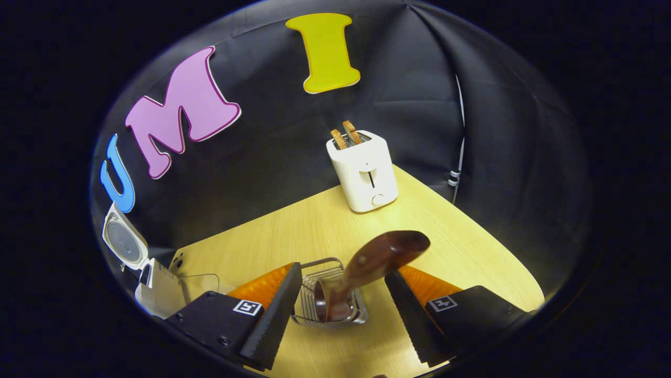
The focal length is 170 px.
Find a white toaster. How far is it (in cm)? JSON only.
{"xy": [362, 161], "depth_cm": 30.9}
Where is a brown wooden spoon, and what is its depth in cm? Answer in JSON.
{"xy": [397, 247], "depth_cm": 7.1}
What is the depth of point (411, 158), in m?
0.504
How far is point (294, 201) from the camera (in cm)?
54.4
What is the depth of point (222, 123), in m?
0.291
